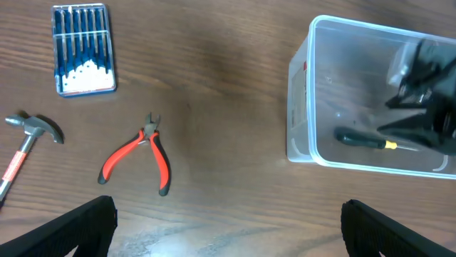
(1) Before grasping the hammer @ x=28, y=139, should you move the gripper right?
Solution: no
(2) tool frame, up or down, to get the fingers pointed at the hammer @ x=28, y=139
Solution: In the tool frame, pointing straight at the hammer @ x=28, y=139 requires the gripper to move down.
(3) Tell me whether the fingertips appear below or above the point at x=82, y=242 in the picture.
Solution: The fingertips appear above the point at x=82, y=242 in the picture.
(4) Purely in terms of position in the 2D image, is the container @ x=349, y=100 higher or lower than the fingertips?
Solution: The container @ x=349, y=100 is higher in the 2D image.
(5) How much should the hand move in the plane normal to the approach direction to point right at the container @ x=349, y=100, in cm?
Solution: The in-plane displacement from the gripper axis to the container @ x=349, y=100 amounts to 19.3 cm to the right and 5.0 cm down.
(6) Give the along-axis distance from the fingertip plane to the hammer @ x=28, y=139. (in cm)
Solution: About 17.8 cm along the axis.
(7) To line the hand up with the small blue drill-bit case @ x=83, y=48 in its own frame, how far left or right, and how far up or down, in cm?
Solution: Shift 20.5 cm to the left and 3.1 cm up.
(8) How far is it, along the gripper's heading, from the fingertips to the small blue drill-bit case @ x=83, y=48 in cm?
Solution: 26.4 cm in the pointing direction.
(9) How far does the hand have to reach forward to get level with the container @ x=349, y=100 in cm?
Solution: Approx. 28.3 cm.
